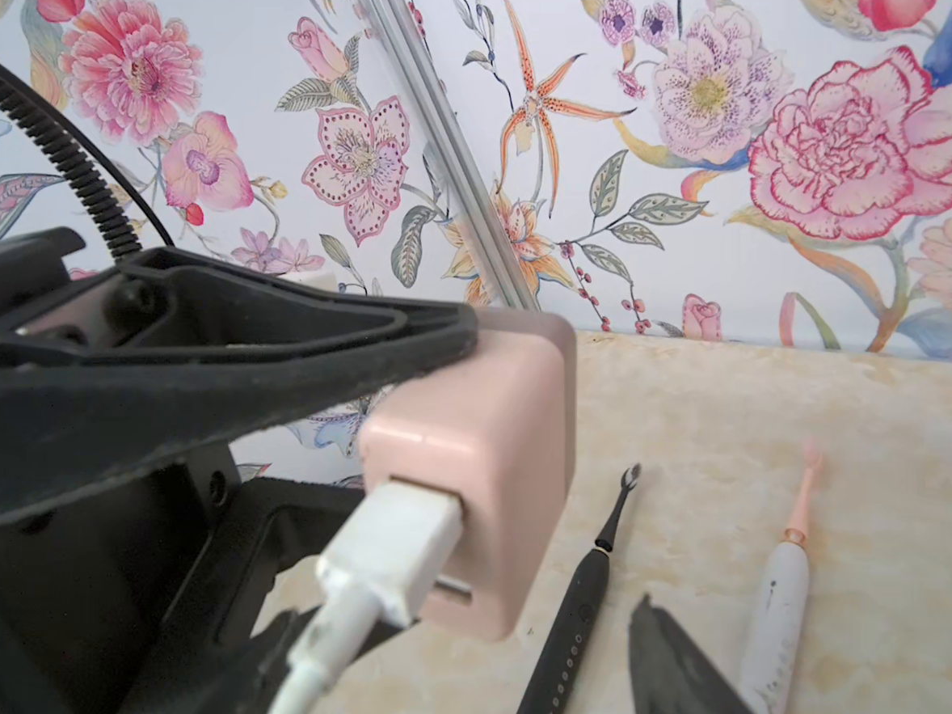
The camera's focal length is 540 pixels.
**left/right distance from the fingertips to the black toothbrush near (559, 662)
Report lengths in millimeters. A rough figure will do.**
right 53

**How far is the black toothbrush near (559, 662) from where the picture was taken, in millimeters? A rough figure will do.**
327

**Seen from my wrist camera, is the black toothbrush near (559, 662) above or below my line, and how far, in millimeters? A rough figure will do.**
down 221

